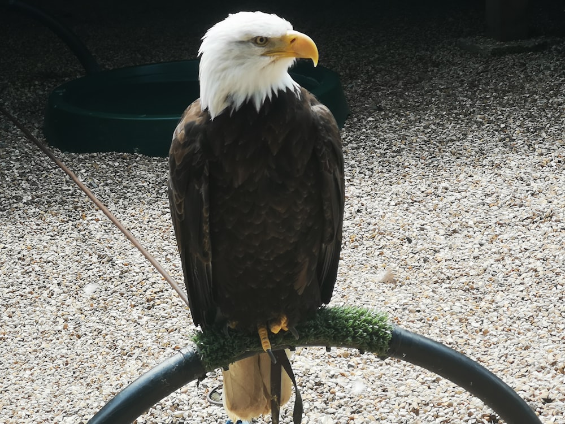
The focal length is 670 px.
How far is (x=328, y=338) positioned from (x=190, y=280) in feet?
1.16

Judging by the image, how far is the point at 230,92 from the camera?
4.47 feet

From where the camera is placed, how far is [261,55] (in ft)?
4.37

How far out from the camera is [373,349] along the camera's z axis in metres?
1.46

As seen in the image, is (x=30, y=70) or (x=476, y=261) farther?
(x=30, y=70)

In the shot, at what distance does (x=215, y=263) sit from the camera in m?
1.55

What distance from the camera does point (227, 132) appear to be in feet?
4.49

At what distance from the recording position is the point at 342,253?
2867 millimetres

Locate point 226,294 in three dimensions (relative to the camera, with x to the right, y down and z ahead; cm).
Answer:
(-13, 20, 160)

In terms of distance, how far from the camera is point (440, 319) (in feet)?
7.93

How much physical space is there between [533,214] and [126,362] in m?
1.87

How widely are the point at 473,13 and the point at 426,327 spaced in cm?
423

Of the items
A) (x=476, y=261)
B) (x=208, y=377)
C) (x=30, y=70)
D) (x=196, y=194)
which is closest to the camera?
(x=196, y=194)

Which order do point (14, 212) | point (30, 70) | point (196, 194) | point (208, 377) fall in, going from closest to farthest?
point (196, 194), point (208, 377), point (14, 212), point (30, 70)

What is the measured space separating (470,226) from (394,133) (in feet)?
3.56

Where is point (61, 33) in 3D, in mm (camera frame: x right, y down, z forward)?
(-1571, -1266, 4742)

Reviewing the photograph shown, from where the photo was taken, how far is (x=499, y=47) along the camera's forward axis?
4.84m

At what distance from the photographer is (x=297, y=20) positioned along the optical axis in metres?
6.16

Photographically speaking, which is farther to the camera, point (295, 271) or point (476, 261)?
point (476, 261)

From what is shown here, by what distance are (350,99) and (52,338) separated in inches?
105

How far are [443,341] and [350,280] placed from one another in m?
0.50

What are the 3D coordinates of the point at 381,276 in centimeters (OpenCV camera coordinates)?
(40, 26, 268)

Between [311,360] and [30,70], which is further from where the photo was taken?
[30,70]
